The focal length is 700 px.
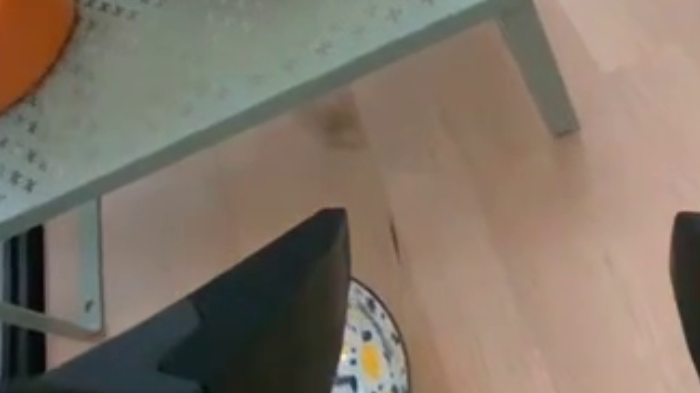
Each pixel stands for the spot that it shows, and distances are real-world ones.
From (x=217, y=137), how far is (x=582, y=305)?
0.192 metres

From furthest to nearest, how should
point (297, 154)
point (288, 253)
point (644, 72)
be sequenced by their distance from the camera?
point (297, 154) → point (644, 72) → point (288, 253)

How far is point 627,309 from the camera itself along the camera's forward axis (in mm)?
329

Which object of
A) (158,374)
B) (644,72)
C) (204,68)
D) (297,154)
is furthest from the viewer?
(297,154)

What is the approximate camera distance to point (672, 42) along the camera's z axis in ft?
1.221

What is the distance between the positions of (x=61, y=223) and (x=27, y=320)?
10.6 centimetres

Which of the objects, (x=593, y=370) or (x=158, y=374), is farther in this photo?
(x=593, y=370)

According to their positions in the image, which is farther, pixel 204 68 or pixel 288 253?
pixel 204 68

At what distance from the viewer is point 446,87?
1.394 feet

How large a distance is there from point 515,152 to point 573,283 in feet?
0.275

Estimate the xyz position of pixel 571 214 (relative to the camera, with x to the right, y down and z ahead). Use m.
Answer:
(0.118, 0.010, 0.359)

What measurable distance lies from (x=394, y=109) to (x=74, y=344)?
245 mm

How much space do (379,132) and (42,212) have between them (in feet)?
0.624

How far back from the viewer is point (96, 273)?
1.568ft

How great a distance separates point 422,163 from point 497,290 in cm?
9.1

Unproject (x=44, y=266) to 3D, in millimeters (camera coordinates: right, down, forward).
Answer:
(-201, 45, 504)

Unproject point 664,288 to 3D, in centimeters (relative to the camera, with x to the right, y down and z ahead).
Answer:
(15.3, 4.5, 32.5)

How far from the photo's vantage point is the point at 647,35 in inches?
15.01

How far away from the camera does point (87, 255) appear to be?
1.598ft

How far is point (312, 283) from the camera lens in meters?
0.083

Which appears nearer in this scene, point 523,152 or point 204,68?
point 204,68

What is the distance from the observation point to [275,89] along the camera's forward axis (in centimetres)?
29.3

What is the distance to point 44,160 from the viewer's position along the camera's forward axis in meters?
0.333
